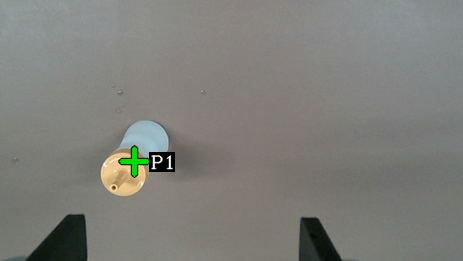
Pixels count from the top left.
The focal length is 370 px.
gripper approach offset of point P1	25.6 cm.
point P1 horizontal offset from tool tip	Left: 8.6 cm.
